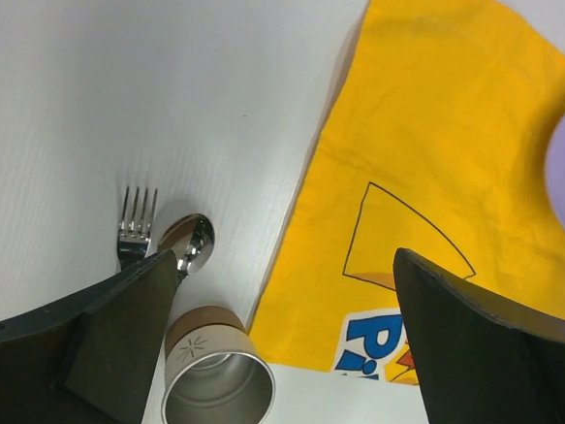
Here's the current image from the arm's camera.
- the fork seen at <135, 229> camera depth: 28.6 centimeters
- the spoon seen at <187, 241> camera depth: 27.6 centimeters
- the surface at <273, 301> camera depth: 34.0 centimeters
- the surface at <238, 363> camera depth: 32.2 centimeters
